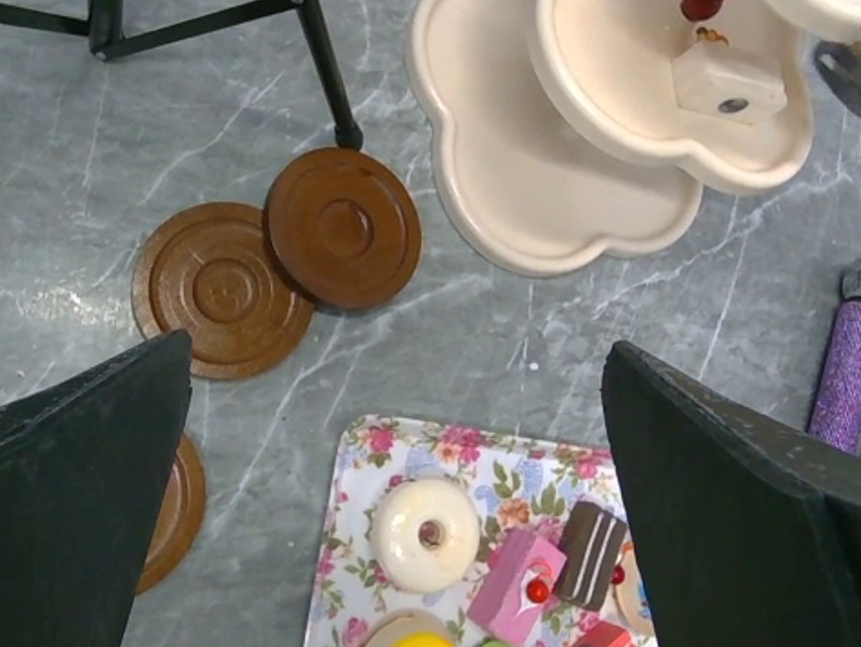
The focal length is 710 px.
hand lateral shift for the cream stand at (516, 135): right: 7.4 cm
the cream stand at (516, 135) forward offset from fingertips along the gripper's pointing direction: 34.8 cm
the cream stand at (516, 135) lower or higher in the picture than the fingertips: higher
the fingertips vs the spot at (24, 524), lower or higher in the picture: higher
